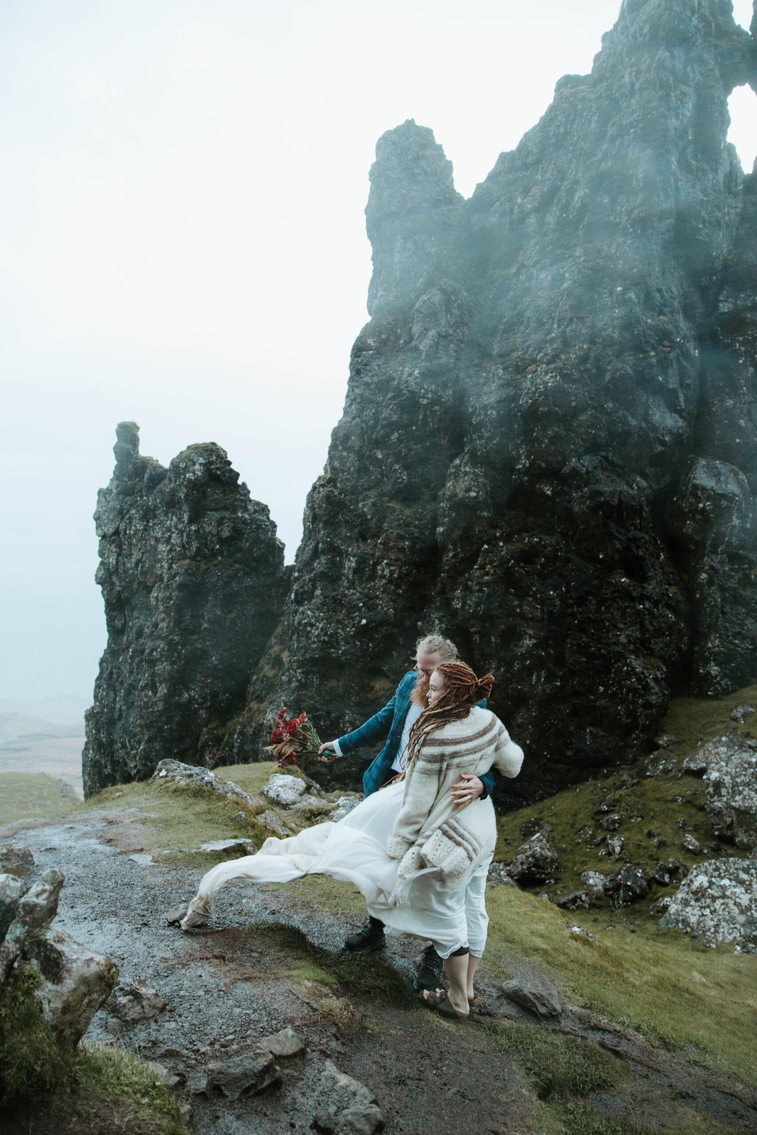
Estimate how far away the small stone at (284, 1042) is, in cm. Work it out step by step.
Edges: (264, 1050), (299, 1034)
Actual size ~ 29.1 cm
Size in the image = sqrt((299 - 264)**2 + (1050 - 1034)**2) = 38 px
Focal length ~ 620 px
Distance = focal length * actual size / size in the image = 620 * 29.1 / 38 = 474.8 cm
